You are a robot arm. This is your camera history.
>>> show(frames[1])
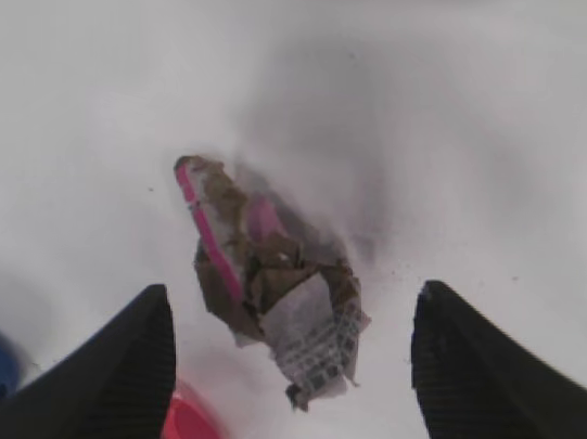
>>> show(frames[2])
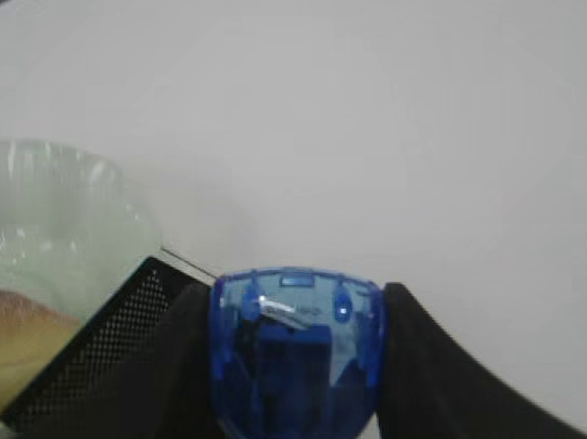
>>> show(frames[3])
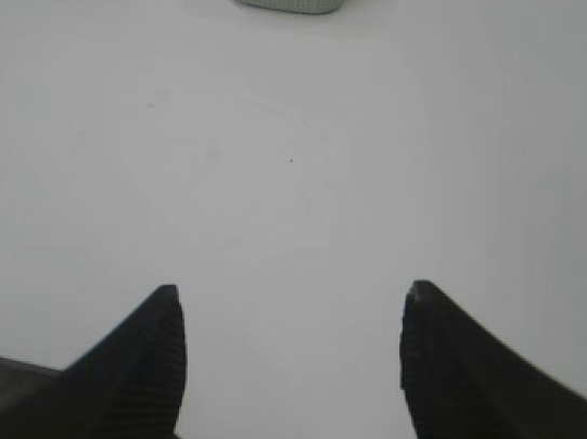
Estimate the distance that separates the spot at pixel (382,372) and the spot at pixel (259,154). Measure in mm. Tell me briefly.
Around 198 mm.
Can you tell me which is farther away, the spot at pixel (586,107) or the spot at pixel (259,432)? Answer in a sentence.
The spot at pixel (586,107), it's more distant.
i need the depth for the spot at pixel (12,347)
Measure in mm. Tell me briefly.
347 mm, roughly.
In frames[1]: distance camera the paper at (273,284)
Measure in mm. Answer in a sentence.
It's 119 mm away.
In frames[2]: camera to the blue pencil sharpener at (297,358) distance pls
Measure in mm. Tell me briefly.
111 mm, roughly.
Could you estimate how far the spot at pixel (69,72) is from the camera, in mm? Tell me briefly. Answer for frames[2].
491 mm.
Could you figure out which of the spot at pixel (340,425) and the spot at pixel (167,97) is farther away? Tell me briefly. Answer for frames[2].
The spot at pixel (167,97), I'd say.
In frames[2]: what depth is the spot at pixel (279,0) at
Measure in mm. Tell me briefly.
Somewhere near 556 mm.
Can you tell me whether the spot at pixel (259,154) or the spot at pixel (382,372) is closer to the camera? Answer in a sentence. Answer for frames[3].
The closer one is the spot at pixel (382,372).
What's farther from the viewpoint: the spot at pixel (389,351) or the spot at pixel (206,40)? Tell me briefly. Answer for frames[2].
Farther: the spot at pixel (206,40)
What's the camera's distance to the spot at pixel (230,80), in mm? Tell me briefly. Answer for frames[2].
Approximately 469 mm.
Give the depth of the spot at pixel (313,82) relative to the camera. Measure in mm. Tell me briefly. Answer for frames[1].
Somewhere near 123 mm.
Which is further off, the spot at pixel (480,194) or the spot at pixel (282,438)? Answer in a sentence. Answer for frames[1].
The spot at pixel (282,438) is the farther one.
